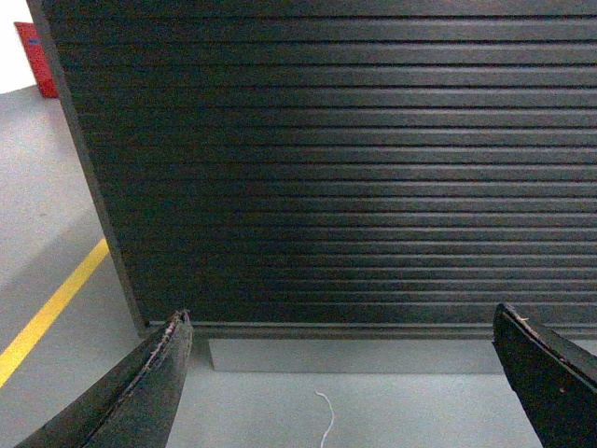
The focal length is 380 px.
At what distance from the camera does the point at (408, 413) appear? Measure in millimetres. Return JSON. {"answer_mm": 643}
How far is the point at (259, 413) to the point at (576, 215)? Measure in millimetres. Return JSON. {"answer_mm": 576}
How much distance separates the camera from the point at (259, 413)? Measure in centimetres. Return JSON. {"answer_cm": 64.8}
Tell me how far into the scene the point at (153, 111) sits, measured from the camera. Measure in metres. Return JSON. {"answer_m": 0.430}
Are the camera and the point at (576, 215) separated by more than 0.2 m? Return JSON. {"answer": true}
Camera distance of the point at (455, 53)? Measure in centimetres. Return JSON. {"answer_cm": 39.2}
